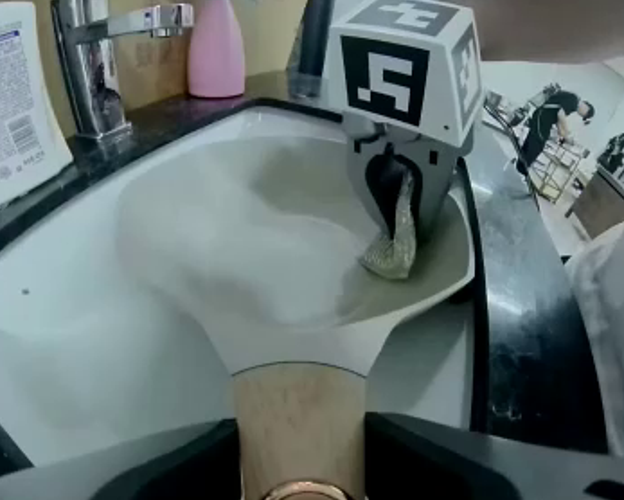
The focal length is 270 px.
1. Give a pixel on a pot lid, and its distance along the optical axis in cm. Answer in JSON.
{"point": null, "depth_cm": null}
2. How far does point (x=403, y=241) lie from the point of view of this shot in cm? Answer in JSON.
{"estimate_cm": 24.7}
